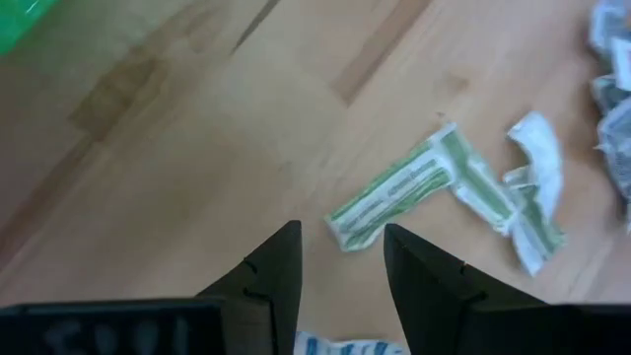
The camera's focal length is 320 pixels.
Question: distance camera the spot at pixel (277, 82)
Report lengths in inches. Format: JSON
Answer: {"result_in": 4.4}

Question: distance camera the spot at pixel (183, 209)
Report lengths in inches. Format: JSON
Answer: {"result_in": 4.2}

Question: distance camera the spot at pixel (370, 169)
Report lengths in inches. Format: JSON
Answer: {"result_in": 5.0}

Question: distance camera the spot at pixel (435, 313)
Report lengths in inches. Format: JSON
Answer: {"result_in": 2.8}

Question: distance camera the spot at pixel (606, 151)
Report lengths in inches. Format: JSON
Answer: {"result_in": 6.3}

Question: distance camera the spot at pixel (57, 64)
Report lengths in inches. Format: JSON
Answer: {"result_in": 3.6}

